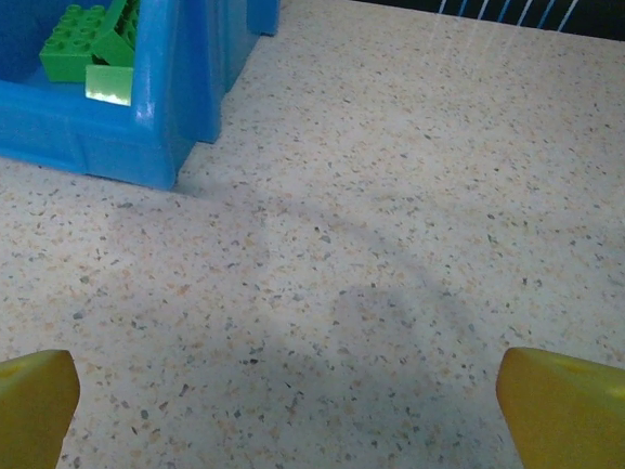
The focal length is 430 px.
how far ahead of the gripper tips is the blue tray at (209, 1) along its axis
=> The remaining forward travel before the fingers are even with the blue tray is 13.7 cm.
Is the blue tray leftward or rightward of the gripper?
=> The blue tray lies to the gripper's left.
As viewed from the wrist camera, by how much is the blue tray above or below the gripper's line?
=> Viewed through the wrist-mounted camera, the blue tray is displaced vertically from the gripper's boresight by 7.4 cm up.
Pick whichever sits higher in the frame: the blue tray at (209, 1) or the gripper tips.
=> The blue tray at (209, 1) is higher in the frame.
